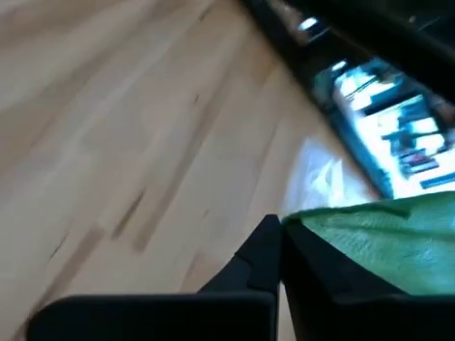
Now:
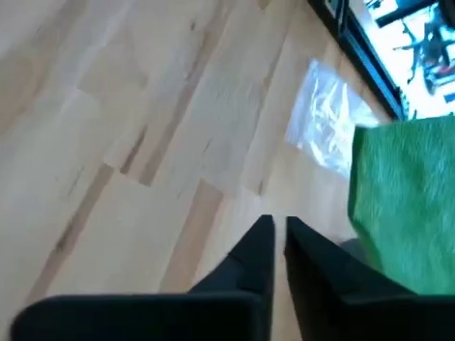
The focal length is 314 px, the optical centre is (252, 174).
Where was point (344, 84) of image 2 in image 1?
[335, 162]
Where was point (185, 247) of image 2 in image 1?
hidden
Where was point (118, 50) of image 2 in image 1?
[123, 114]
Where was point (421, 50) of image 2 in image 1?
[396, 141]
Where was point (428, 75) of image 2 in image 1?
[402, 163]
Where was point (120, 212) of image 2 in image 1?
[105, 282]
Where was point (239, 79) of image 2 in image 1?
[237, 150]
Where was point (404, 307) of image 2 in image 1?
on the gripper
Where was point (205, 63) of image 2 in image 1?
[206, 132]
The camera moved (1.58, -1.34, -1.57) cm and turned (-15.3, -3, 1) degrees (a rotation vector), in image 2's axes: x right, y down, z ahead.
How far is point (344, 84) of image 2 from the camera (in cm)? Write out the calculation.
Same point in image 1: (335, 162)
Lens distortion: small
Without the rotation = (335, 162) rotated by (15.3, 3, -1) degrees = (356, 72)
Shift in x = 356 - 344 = 12 px
Pixels from centre = 356 - 252 = 104 px
Depth = (focal length * move right - pixels from centre * move ahead) / shift = (314 * 1.58 - 104 * (-1.57)) / 12 = (496.12 - (-163.28)) / 12 = 659.4 / 12 = 54.9 cm
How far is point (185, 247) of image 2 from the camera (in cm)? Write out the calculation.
Same point in image 1: hidden, so can't triangulate
Estimated depth: about 28.3 cm
